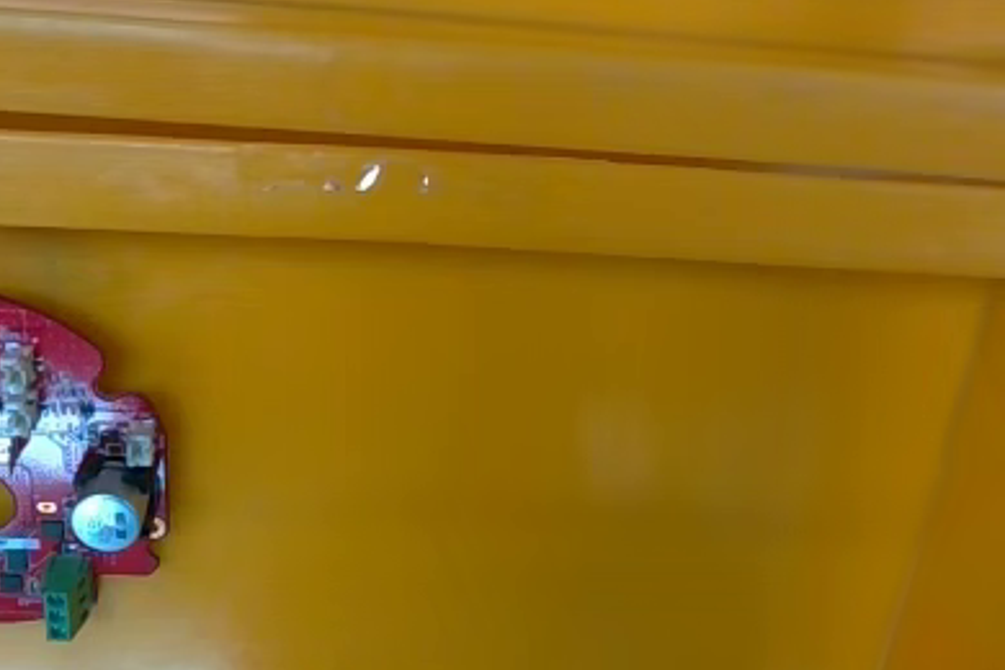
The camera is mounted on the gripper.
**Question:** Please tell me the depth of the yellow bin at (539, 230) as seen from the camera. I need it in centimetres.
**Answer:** It's roughly 16.6 centimetres from the lens.

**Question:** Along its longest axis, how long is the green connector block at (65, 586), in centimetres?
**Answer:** Roughly 2.0 centimetres at its longest.

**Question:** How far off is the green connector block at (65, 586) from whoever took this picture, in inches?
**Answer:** Maybe 9.5 inches.

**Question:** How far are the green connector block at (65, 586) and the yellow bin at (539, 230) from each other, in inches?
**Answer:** It's about 5.6 inches.

